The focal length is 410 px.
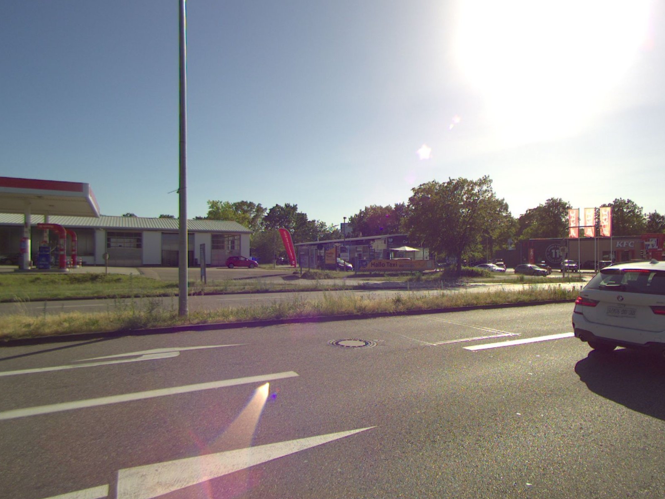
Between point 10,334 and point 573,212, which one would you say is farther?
point 573,212

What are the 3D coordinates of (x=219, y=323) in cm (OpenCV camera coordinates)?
(-223, 141, 837)

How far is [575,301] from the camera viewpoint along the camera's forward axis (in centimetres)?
590

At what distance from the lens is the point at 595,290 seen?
5556 mm

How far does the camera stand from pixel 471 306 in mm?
11326

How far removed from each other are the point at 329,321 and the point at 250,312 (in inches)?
67.7

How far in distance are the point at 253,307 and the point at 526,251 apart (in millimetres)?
64696

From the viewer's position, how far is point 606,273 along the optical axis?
549cm

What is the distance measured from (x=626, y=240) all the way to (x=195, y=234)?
73258 millimetres

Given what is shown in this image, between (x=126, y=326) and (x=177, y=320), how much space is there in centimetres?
92

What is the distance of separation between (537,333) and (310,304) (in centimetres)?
486

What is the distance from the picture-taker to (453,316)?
9.75 meters

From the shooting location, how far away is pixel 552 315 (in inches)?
387

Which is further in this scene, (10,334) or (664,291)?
(10,334)

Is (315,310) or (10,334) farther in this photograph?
(315,310)

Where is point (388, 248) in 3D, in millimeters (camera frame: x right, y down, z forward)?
(6667, -188, 48290)

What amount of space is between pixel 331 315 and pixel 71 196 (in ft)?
98.6

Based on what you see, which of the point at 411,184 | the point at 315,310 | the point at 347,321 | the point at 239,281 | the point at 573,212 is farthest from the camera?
the point at 573,212

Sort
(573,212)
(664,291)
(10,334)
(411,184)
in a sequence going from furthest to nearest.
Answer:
1. (573,212)
2. (411,184)
3. (10,334)
4. (664,291)

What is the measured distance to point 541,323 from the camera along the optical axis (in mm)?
8707

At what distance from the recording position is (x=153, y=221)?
182 ft

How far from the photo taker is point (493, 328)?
7915 millimetres

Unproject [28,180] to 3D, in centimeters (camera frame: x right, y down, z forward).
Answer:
(-1978, -434, 2833)
